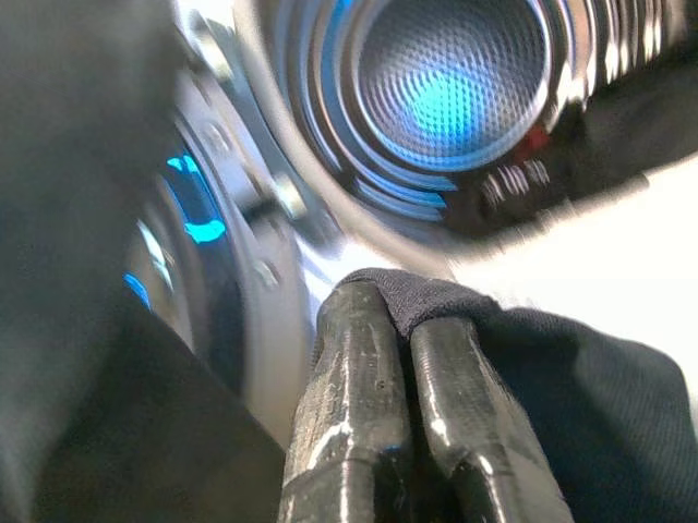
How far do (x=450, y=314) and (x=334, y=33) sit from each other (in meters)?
0.648

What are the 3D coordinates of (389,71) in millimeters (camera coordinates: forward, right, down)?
(665, 55, -286)

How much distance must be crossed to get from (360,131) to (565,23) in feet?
1.019

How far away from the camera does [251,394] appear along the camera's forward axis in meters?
0.292

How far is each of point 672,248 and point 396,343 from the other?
0.257 meters

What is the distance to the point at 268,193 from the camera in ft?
1.177

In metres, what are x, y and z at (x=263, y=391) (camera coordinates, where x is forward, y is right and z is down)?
(0.294, -0.060, 0.087)

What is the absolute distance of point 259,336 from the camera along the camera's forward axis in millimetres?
298

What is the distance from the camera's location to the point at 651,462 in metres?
0.089

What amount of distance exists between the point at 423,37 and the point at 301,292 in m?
0.507

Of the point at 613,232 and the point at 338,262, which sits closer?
the point at 613,232

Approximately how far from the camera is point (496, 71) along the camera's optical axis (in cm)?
64.4

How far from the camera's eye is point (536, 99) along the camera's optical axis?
1.934 ft

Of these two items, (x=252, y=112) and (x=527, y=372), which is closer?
(x=527, y=372)

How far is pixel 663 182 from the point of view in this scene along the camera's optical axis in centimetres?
27.5

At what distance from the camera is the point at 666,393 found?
9.4cm

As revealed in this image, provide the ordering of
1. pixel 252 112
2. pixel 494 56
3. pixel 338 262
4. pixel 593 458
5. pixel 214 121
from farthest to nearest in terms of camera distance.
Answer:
pixel 494 56 → pixel 252 112 → pixel 338 262 → pixel 214 121 → pixel 593 458

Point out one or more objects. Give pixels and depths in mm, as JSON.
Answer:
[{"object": "drum", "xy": [458, 76], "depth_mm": 661}]
